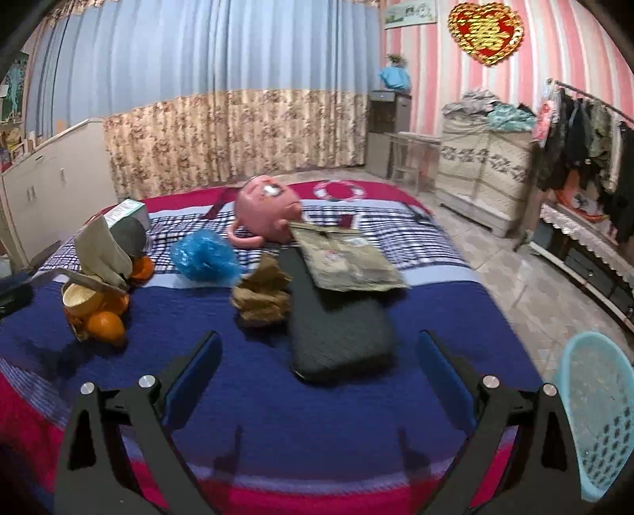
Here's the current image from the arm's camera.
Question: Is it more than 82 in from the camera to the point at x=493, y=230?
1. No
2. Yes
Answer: 1. No

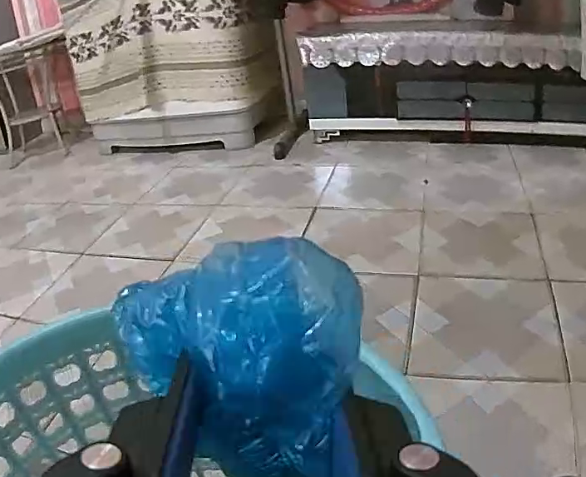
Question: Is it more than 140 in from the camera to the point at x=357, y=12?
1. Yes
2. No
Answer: 2. No

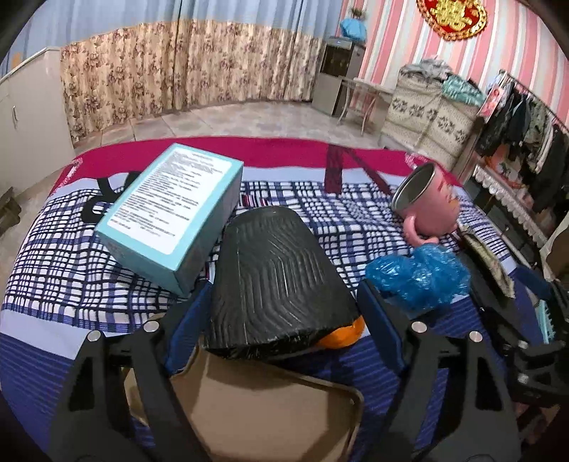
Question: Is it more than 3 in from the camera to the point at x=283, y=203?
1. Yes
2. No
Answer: 1. Yes

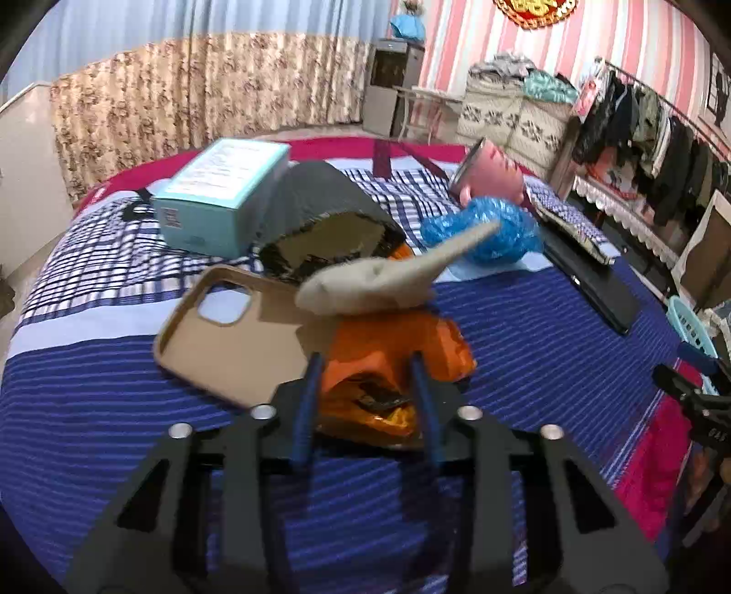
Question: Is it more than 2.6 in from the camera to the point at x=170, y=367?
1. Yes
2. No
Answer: 1. Yes

